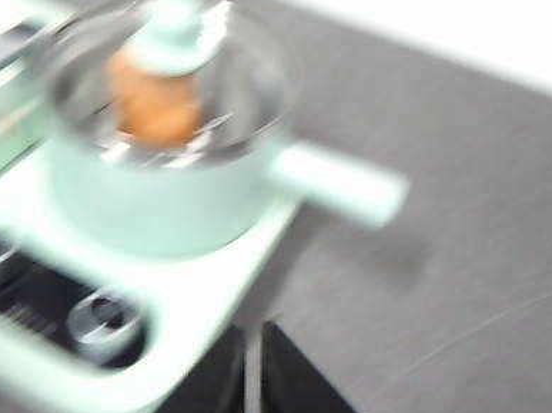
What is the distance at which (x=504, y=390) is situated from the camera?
1.460ft

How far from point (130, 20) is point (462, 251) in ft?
1.03

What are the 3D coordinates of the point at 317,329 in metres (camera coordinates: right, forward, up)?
(0.029, 0.453, -0.086)

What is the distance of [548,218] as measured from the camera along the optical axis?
0.58 m

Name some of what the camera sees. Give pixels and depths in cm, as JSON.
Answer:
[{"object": "orange-brown potato", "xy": [156, 104], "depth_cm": 38.0}]

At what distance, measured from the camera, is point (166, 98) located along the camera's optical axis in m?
0.38

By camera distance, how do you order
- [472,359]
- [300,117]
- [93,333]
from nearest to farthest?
1. [93,333]
2. [472,359]
3. [300,117]

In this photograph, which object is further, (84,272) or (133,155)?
(84,272)

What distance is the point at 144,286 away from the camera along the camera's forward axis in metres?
0.39

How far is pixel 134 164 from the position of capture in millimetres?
344

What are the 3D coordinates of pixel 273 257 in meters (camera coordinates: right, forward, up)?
(-0.002, 0.492, -0.039)

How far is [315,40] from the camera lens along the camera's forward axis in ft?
2.36

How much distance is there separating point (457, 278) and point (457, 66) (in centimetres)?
31.3

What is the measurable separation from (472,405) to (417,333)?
0.193ft

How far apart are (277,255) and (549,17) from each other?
1.384ft

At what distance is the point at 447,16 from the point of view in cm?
73.1

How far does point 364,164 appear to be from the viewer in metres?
0.59
